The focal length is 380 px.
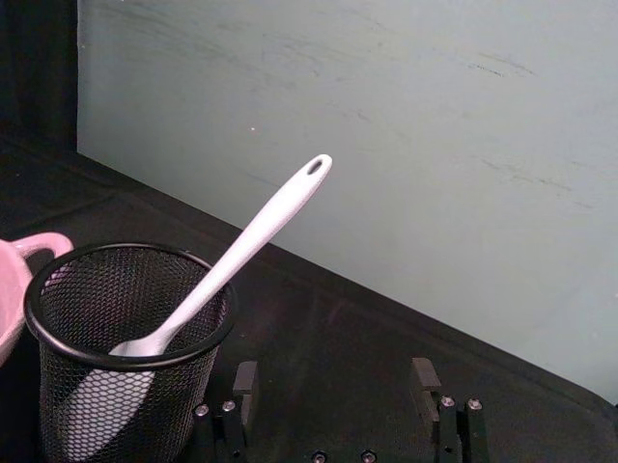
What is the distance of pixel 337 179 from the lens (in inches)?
28.32

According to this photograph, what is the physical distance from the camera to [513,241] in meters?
0.663

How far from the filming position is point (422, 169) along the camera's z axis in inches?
26.17

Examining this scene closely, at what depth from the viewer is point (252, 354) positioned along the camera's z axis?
0.308 meters

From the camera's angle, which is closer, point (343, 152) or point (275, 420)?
point (275, 420)

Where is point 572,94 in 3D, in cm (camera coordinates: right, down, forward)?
(39.2, -20.6, 56.0)

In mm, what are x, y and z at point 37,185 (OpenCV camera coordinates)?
(-292, -50, 406)

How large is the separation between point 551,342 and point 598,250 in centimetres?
20.0

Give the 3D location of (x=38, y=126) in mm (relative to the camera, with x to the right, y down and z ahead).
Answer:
(-571, -224, 797)

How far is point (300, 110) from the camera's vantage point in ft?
2.267

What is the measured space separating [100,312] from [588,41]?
2.231ft

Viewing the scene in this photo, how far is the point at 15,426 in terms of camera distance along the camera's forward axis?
21.0cm

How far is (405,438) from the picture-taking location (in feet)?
0.936

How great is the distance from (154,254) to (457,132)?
22.02 inches

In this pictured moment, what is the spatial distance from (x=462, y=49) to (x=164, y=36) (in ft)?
1.758

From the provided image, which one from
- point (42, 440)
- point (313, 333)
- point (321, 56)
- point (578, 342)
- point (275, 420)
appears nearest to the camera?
point (42, 440)

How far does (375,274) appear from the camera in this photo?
77.1 cm

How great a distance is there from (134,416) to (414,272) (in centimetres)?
64.2

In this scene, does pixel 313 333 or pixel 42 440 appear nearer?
pixel 42 440

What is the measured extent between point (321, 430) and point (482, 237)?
1.717 feet

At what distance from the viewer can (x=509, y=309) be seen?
0.712 meters

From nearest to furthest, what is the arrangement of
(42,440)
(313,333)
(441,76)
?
(42,440) < (313,333) < (441,76)

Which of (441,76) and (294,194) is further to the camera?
(441,76)
